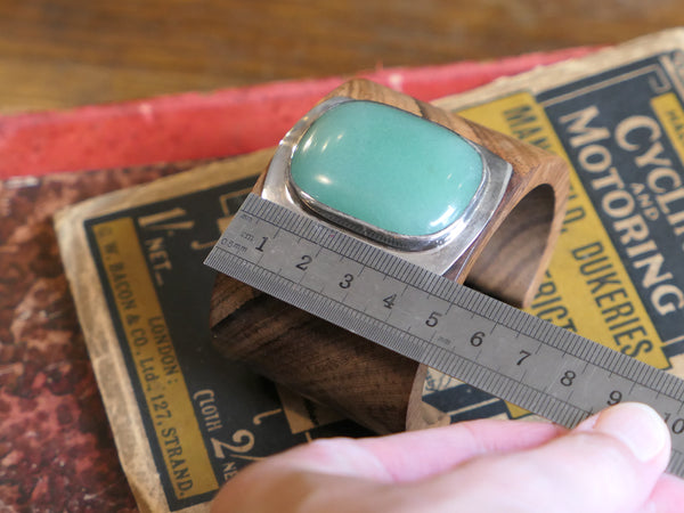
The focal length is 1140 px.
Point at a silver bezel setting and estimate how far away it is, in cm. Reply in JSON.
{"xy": [391, 241], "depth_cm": 23.8}
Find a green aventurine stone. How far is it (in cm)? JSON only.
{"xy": [387, 168], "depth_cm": 24.1}
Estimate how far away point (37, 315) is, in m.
0.30
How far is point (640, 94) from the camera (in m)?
0.31
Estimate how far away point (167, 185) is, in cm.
30.9
